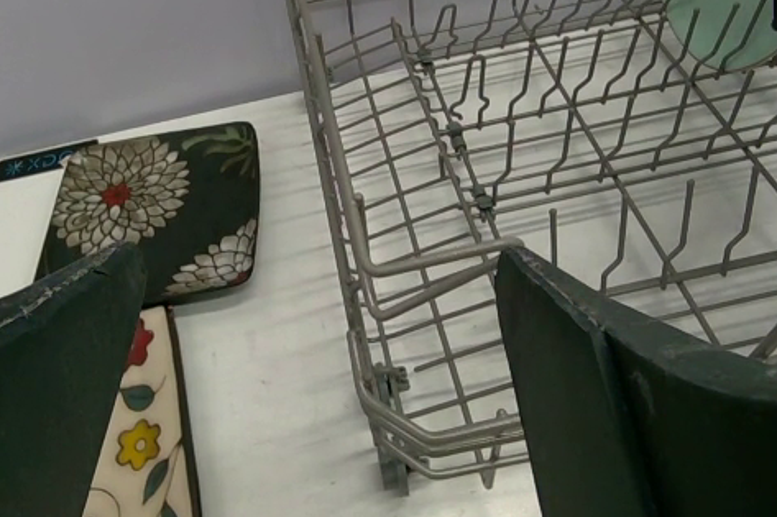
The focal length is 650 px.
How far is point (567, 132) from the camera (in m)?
0.566
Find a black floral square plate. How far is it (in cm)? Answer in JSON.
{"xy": [178, 192], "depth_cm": 60.2}
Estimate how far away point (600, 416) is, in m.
0.089
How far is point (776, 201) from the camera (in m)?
0.506
